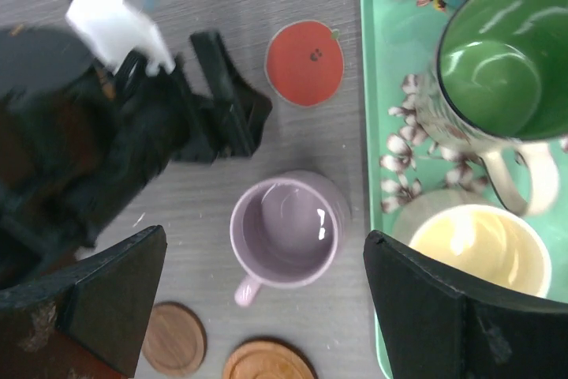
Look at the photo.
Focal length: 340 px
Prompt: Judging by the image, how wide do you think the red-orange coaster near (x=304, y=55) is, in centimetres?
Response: 8.0 cm

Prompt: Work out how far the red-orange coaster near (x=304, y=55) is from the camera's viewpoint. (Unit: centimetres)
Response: 34.7 cm

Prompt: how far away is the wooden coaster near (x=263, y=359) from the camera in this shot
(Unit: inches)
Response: 14.6 in

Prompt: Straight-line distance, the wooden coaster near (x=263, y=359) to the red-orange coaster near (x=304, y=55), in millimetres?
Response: 326 mm

